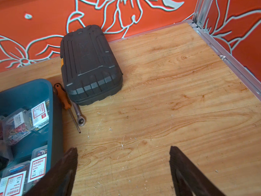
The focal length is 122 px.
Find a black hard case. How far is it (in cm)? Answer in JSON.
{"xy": [89, 66], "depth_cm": 30.4}
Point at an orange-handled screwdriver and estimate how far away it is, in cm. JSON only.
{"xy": [63, 98], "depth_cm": 32.7}
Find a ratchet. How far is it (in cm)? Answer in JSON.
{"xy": [79, 116], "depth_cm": 30.3}
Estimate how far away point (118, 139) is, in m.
0.26
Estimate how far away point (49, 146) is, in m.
0.20
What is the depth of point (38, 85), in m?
0.30
